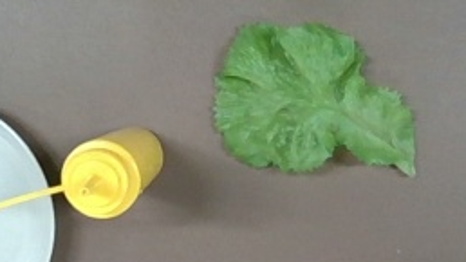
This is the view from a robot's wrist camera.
Would tapping the yellow squeeze bottle at 112,172 from the left move it closer to the middle of the image?
a: yes b: no
Answer:
a
Which side edge of the image does the yellow squeeze bottle at 112,172 fail to be nearer to than the lettuce leaf, left or right?
a: left b: right
Answer:
b
Is the lettuce leaf most distant from the right or left edge of the photo?
a: right b: left
Answer:
b
